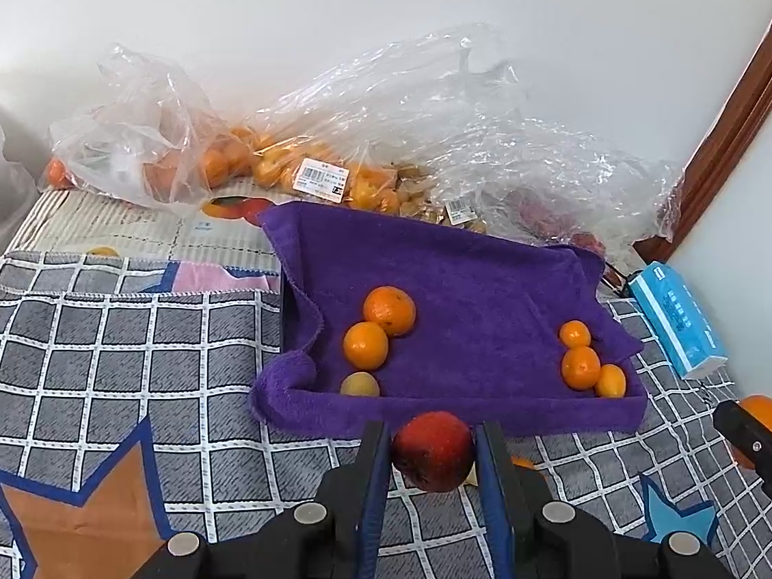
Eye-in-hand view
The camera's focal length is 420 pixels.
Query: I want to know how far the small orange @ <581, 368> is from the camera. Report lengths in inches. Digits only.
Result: 14
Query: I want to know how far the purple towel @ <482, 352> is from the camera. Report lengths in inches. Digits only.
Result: 14
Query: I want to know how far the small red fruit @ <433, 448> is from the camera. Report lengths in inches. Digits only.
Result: 5
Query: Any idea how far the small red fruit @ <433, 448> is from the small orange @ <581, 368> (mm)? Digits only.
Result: 278
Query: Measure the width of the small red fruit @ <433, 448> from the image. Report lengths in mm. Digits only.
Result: 24
